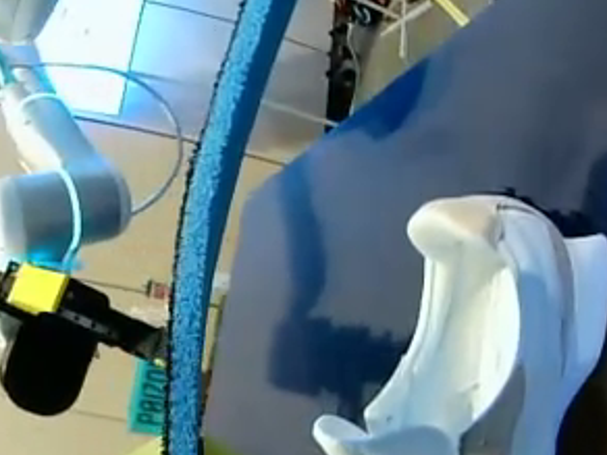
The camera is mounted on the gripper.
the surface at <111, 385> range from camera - 6.8 ft
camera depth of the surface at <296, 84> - 8.1 ft
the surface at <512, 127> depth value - 1.0 ft
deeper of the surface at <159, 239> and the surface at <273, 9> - the surface at <159, 239>
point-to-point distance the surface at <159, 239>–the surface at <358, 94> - 4.4 ft
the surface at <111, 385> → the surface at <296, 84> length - 6.5 ft
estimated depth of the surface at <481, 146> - 1.1 ft
